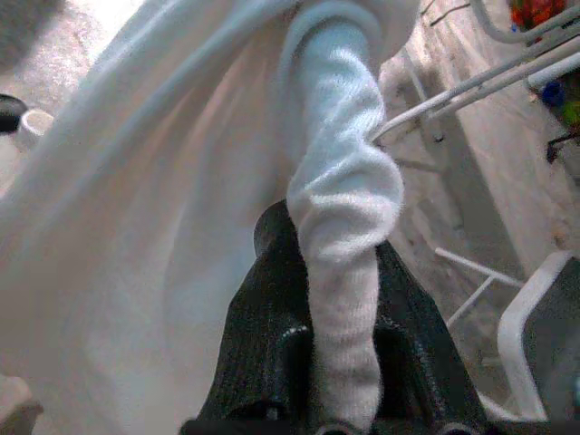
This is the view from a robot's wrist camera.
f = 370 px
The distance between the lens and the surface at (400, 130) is 114 cm.
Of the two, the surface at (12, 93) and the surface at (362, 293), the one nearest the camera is the surface at (362, 293).
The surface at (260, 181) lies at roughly 10 cm from the camera.
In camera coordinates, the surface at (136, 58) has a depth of 9 cm.
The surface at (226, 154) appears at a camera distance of 10 cm.
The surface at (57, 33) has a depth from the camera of 71 cm.
